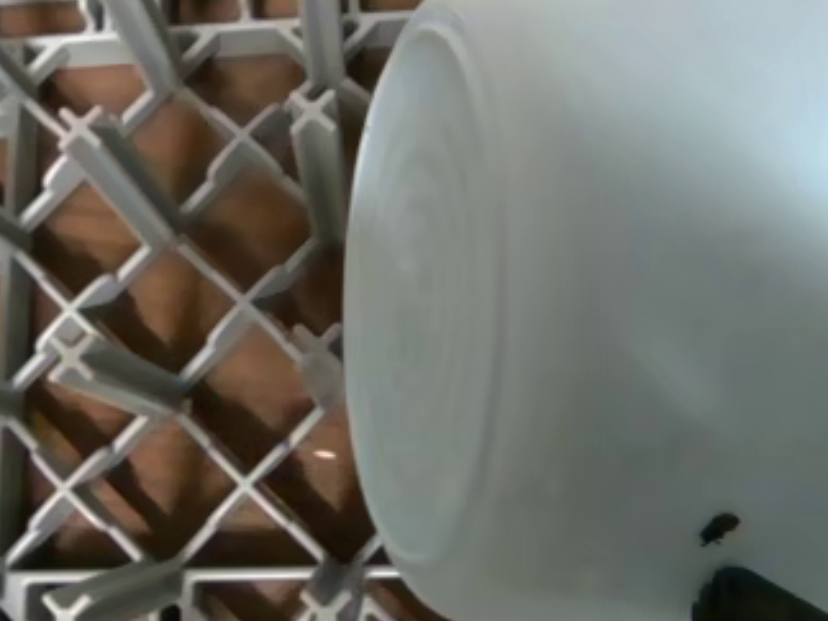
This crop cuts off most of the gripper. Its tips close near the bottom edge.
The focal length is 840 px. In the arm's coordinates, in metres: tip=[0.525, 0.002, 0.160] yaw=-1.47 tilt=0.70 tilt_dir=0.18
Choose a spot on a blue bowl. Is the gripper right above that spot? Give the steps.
Blue bowl: at (688, 270)
Spot straight below the gripper: (337, 562)
Error right in the image ≈ 0.042 m
Error up in the image ≈ 0.036 m
Image right, in the arm's axes = (cos(yaw), sin(yaw)) = (cos(-1.47), sin(-1.47)) = (0.101, -0.995)
Image up, in the arm's axes = (-sin(yaw), cos(yaw)) = (0.995, 0.101)
Move = error right × image right + error up × image up = 0.042 × (0.101, -0.995) + 0.036 × (0.995, 0.101) = (0.040, -0.038) m
New position = tip + move = (0.525, 0.002) + (0.040, -0.038) = (0.565, -0.036) m
Distance to move = √(0.040² + (-0.038)²) = 0.055 m
Lined up (within 0.02 m)? 0.055 ≥ 0.02, so no
